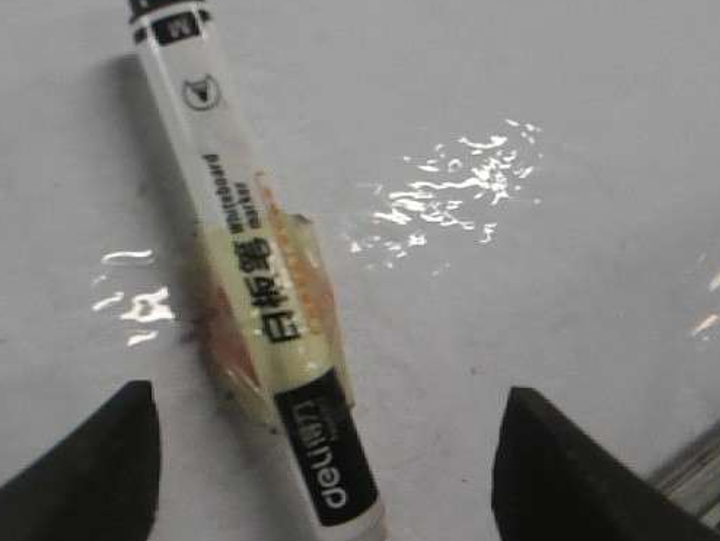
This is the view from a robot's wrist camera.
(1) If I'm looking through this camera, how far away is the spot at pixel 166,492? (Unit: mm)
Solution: 139 millimeters.
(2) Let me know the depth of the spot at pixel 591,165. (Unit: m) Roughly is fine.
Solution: 0.21 meters.
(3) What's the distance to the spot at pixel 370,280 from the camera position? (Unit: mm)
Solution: 166 millimeters.
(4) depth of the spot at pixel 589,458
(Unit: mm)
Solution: 93 millimeters.
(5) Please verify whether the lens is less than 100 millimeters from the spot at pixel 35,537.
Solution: Yes.
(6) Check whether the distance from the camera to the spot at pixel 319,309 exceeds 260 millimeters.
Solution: No.
